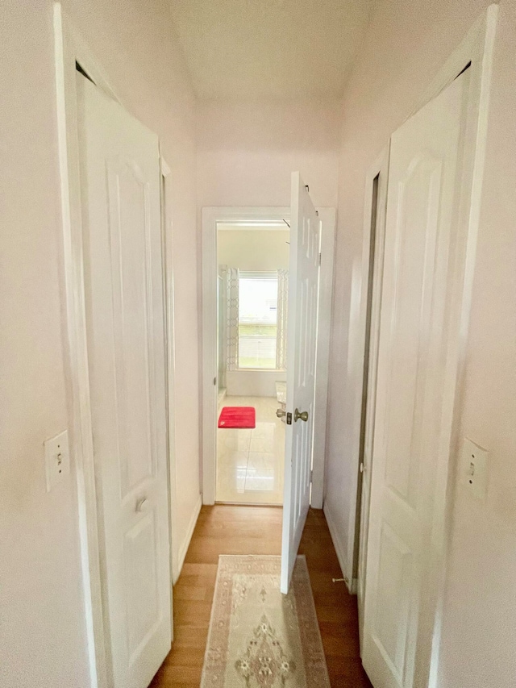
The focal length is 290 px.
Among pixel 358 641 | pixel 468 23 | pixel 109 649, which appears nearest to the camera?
pixel 468 23

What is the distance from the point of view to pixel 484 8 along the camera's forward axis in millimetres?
667

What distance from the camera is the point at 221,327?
476 centimetres

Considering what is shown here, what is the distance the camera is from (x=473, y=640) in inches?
27.1

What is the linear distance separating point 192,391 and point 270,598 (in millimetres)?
1185

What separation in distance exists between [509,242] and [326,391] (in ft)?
5.03

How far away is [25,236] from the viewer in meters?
0.60

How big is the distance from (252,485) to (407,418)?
1.80 m

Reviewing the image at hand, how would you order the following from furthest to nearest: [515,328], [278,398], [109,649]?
[278,398] → [109,649] → [515,328]

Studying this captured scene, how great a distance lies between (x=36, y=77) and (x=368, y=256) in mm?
1227

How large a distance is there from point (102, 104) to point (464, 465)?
134 cm

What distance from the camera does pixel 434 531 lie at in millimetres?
814

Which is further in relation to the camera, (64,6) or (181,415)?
(181,415)

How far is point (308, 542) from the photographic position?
1858mm

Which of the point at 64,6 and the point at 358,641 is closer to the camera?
the point at 64,6

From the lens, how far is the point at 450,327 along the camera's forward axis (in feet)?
2.52

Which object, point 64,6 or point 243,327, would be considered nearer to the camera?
point 64,6

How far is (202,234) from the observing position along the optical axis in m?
1.94

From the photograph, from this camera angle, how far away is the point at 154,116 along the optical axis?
123cm

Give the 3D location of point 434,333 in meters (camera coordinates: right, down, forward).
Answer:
(0.51, -0.03, 0.82)

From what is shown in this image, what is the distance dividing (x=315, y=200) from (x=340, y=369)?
1.13 m

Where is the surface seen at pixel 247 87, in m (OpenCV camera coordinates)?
(-0.07, -1.55, 1.74)

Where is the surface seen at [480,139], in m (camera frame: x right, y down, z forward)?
(0.52, -0.47, 0.67)
